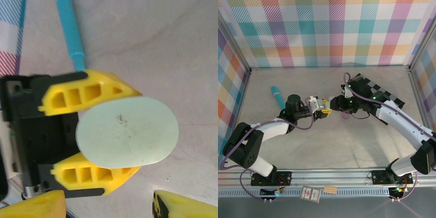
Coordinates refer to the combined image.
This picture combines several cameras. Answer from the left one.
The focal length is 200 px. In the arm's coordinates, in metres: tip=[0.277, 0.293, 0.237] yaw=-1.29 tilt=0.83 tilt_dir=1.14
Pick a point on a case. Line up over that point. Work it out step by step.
Case: pixel (127, 133)
Where the gripper would land: (216, 155)
Gap right in the picture ≈ -0.004 m
Gap up in the picture ≈ 0.030 m
Picture right, in the arm's axes = (cos(yaw), sin(yaw)) = (cos(-1.29), sin(-1.29)) = (0.277, -0.961)
Picture up, in the arm's axes = (-sin(yaw), cos(yaw)) = (0.961, 0.277)
Move = gap right · picture right + gap up · picture up = -0.004 · (0.277, -0.961) + 0.030 · (0.961, 0.277) = (0.028, 0.012) m
New position = tip + move = (0.277, 0.293) + (0.028, 0.012) = (0.305, 0.305) m
Length of the move = √(0.028² + 0.012²) = 0.030 m
Lined up before the move (within 0.02 m)? 0.030 ≥ 0.02, so no
